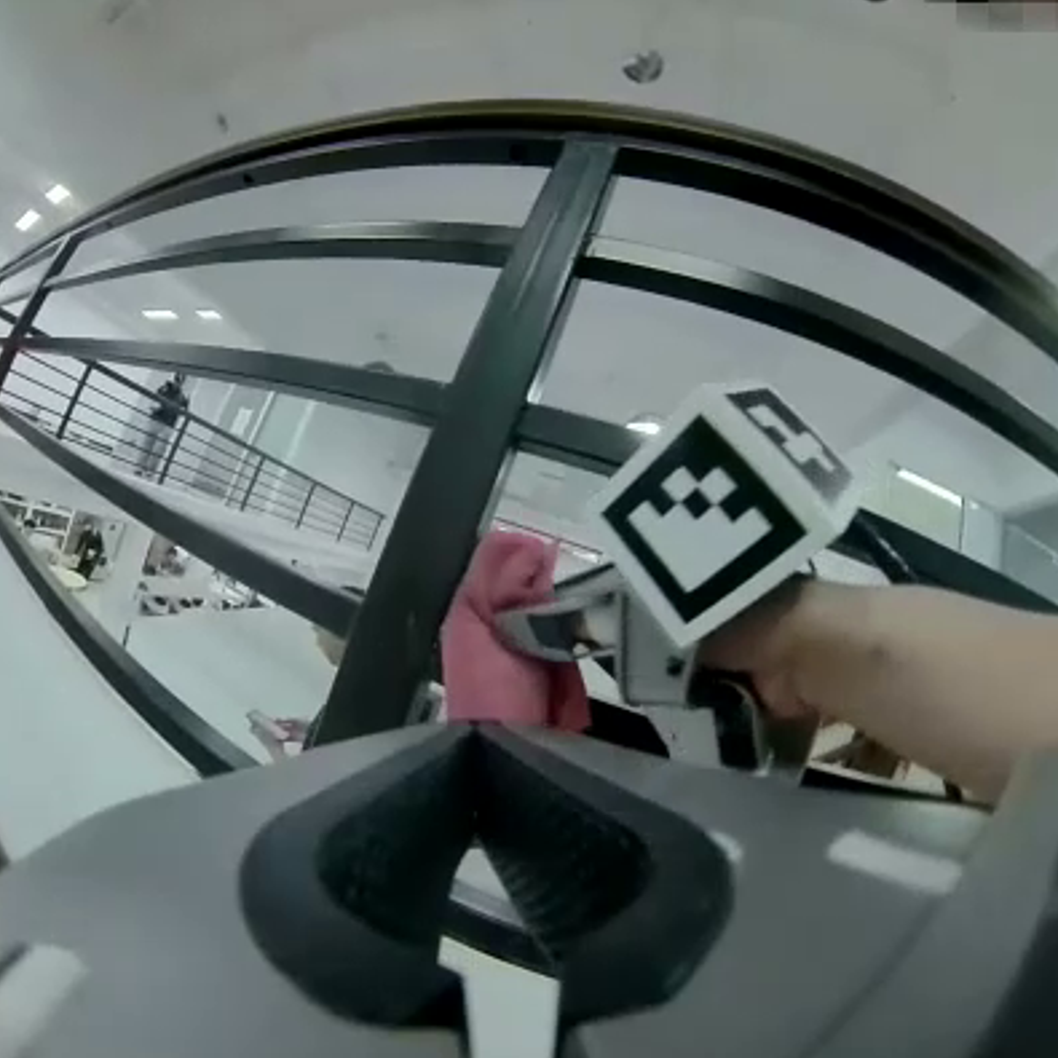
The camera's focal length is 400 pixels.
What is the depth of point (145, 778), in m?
1.790
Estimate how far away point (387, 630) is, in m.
0.245
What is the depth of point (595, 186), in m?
0.282
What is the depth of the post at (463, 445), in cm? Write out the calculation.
True size ≈ 5.2 cm
Endpoints: (432, 433), (505, 461)
Size in pixels = √((505 − 432)² + (461 − 433)²) = 78 px
Depth = focal length × true size / size in pixels = 400 × 5.2 / 78 = 26.7 cm
